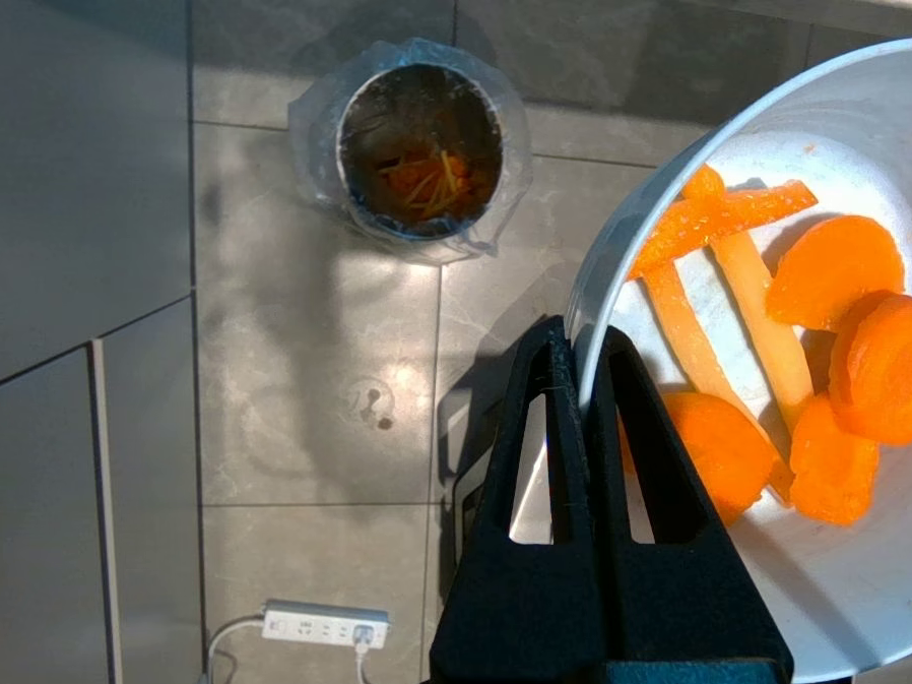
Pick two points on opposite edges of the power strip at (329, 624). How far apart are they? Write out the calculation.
Real span ≈ 20.8 cm
Endpoints: (264, 618), (387, 631)
Apparent span = sqrt((387 - 264)^2 + (631 - 618)^2) = 124 px
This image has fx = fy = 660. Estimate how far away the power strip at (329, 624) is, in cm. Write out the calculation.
Depth = focal length * real span / apparent span = 660 * 20.8 / 124 = 110.7 cm
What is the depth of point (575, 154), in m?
1.054
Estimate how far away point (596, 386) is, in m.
0.103
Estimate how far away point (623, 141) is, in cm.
106.5
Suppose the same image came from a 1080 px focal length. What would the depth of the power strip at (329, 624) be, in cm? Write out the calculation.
Depth = focal length * real span / apparent span = 1080 * 20.8 / 124 = 181.2 cm
